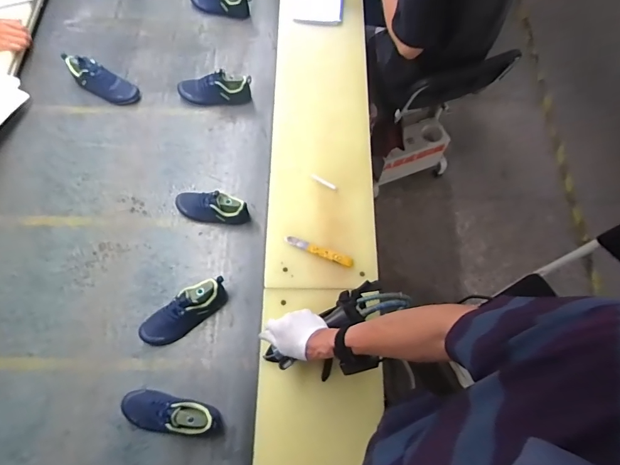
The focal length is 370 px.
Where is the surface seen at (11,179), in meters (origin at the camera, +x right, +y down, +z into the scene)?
(-0.796, -0.138, 1.025)

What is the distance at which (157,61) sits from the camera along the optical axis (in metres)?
1.221

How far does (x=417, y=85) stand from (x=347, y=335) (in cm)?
84.9

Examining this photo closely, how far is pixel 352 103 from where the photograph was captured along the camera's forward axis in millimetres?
1023

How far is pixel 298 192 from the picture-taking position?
96.9 centimetres

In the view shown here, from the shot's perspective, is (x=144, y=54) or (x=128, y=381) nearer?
(x=128, y=381)

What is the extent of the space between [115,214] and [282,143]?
478mm

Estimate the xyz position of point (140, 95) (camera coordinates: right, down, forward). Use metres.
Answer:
(-0.503, -0.407, 1.149)

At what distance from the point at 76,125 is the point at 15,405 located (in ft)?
2.433

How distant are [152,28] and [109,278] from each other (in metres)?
0.876

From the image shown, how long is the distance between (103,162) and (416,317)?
954 mm

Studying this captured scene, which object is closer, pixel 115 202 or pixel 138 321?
pixel 138 321

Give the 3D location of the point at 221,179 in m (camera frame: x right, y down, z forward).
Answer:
(-0.242, -0.145, 1.042)

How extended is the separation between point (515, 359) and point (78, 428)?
891 mm

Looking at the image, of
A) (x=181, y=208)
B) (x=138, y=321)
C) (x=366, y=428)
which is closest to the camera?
(x=366, y=428)

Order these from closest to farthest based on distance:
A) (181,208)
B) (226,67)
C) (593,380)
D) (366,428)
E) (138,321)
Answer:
(593,380) → (366,428) → (138,321) → (181,208) → (226,67)

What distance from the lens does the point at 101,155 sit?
1.074 meters

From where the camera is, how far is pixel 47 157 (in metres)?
1.061

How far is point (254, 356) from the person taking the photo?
865 millimetres

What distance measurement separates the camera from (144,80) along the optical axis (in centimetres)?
118.0

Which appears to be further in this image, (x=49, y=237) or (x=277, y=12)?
(x=277, y=12)

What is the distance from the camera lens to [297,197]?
3.163 ft

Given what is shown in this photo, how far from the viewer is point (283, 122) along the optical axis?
3.272 ft
